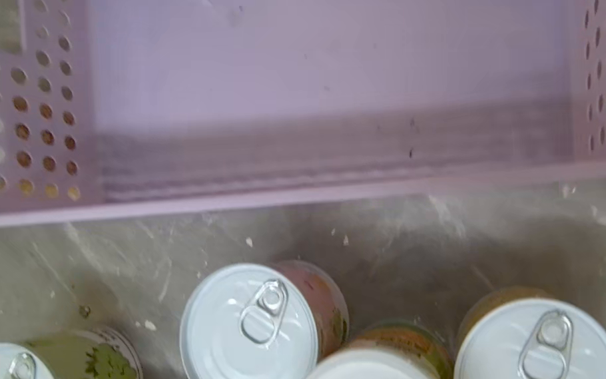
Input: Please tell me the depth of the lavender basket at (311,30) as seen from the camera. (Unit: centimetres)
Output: About 30.3 cm
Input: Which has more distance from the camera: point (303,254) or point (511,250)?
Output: Point (303,254)
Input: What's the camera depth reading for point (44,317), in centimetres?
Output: About 35.0 cm
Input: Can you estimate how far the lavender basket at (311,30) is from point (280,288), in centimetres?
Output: About 15.8 cm
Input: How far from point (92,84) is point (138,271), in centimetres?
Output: About 12.6 cm
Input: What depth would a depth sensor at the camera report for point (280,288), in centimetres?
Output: About 23.0 cm
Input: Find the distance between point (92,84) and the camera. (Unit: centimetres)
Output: About 35.2 cm
